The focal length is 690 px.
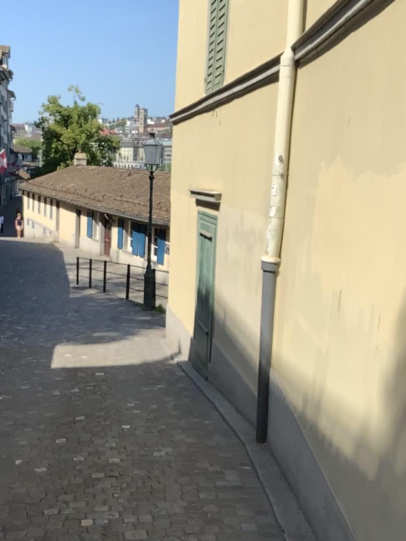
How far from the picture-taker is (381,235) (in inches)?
105

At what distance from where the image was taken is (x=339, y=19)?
3410 mm

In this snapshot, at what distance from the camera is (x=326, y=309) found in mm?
3504

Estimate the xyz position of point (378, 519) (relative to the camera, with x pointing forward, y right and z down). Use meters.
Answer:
(2.52, 0.63, 0.89)

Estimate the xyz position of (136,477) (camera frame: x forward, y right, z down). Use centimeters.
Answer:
(446, -43, 133)

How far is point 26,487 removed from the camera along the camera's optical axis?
14.0 feet

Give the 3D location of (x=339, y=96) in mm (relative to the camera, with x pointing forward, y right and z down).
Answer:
(3423, 668, -852)

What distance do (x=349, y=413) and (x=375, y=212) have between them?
0.87m

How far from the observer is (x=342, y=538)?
2.98 metres

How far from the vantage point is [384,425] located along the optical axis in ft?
8.23

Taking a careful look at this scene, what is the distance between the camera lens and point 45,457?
4.87 meters

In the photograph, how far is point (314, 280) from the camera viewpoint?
3811 mm

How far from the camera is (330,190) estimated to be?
11.6 ft
